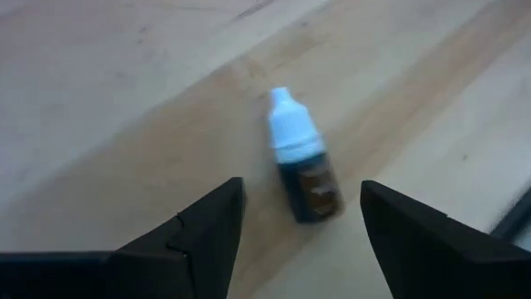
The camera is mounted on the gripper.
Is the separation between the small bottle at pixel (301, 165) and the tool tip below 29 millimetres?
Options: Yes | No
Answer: Yes
